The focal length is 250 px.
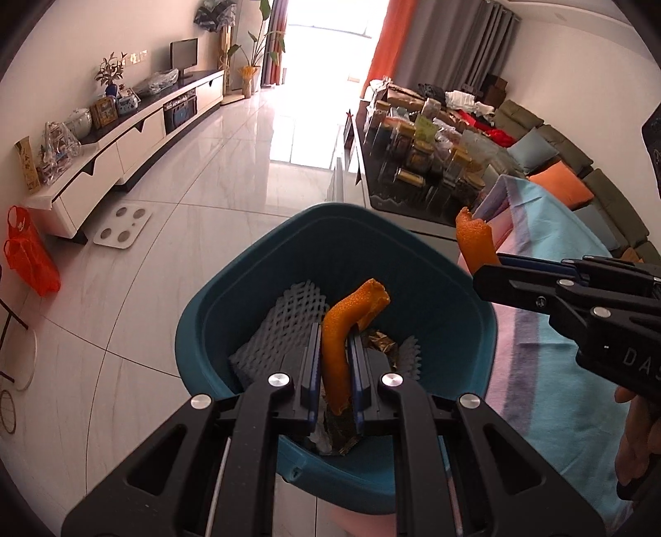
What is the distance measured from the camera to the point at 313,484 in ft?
0.281

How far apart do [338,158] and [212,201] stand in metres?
0.952

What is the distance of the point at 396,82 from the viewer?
104.99 inches

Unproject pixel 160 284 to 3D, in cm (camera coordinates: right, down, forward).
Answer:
(-67.7, 7.0, 82.8)

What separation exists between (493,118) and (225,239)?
2924 millimetres

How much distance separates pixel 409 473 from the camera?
40 mm

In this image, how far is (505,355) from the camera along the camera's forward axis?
176 millimetres

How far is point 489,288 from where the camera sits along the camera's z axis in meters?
0.144

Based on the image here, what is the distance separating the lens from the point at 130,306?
2.402 feet

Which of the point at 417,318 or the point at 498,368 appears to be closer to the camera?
the point at 498,368

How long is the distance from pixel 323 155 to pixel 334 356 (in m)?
1.825

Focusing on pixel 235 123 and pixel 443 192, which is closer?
pixel 443 192

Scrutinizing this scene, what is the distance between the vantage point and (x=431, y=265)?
0.210 m

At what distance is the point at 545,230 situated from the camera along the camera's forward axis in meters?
0.236

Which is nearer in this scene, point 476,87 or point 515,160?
point 515,160

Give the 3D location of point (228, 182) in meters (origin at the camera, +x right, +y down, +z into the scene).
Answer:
(-0.602, -0.481, 1.308)

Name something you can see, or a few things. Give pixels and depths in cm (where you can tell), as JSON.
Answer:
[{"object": "teal bin", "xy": [264, 289]}, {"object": "dark worktop", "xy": [384, 198], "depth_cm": 77.4}]

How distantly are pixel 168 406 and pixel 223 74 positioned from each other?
283.9 centimetres
